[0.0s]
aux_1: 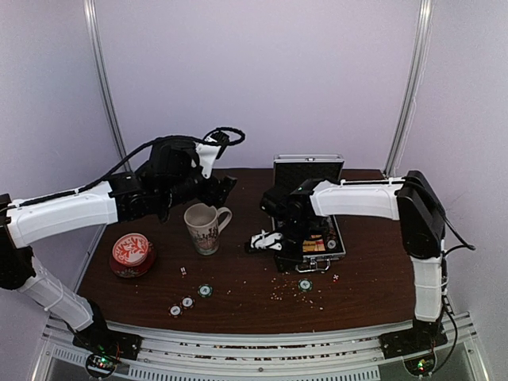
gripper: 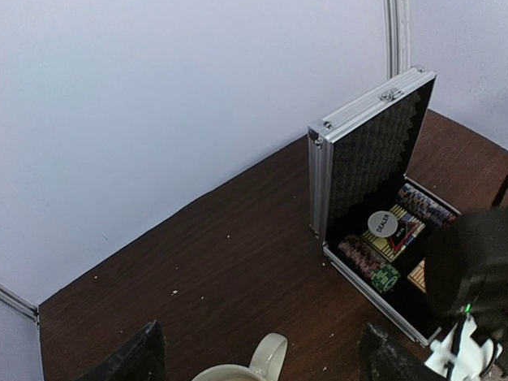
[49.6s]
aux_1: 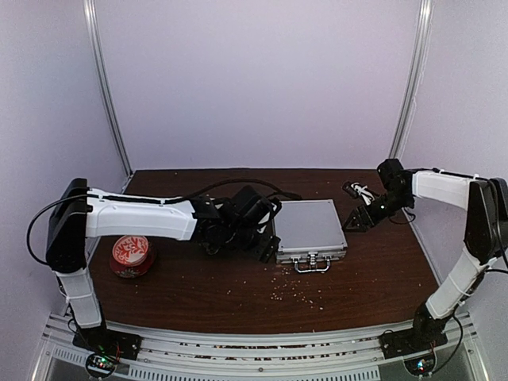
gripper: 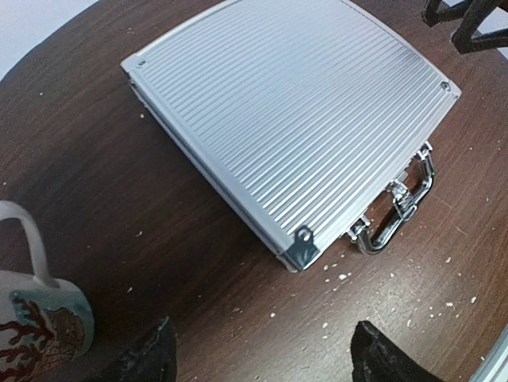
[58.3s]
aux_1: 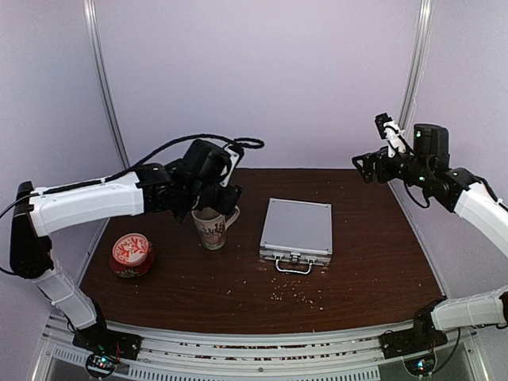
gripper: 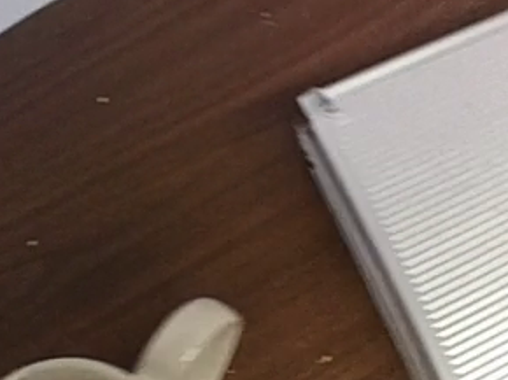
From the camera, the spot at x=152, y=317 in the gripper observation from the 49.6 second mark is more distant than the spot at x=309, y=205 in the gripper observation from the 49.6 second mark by 4 cm.
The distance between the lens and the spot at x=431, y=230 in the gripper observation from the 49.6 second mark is 21 cm.
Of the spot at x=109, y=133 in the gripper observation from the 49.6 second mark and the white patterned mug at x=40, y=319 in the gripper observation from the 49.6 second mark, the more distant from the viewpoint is the spot at x=109, y=133 in the gripper observation from the 49.6 second mark.
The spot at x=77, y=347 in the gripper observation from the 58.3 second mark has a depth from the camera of 35 cm.
